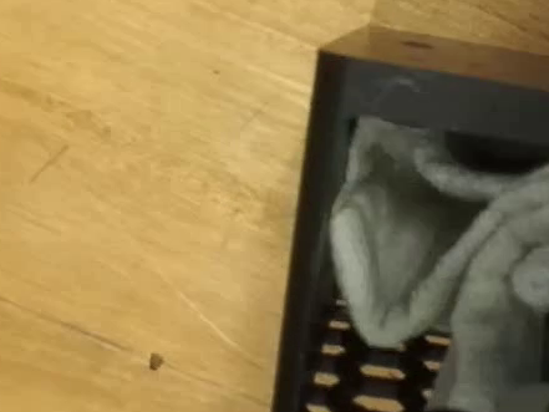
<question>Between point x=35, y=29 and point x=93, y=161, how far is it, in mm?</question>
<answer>45 mm</answer>
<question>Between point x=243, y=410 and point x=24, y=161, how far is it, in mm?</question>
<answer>112 mm</answer>
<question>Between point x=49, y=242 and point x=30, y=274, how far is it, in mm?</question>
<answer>14 mm</answer>
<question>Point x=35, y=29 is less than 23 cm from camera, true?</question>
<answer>No</answer>
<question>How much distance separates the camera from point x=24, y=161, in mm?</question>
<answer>319 mm</answer>
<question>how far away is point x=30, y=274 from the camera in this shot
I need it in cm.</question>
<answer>32.8 cm</answer>
